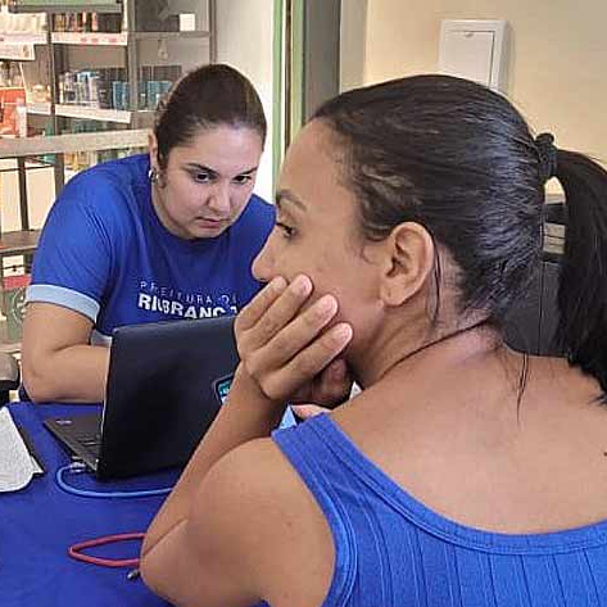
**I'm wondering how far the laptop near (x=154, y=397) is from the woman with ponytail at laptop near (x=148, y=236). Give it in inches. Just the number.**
21.8

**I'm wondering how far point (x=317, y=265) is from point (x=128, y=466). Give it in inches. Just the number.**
20.9

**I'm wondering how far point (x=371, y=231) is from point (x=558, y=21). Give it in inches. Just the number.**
75.4

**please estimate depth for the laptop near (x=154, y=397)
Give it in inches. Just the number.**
78.4

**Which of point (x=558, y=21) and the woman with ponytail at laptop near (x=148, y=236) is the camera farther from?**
point (x=558, y=21)

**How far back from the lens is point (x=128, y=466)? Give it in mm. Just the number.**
2035

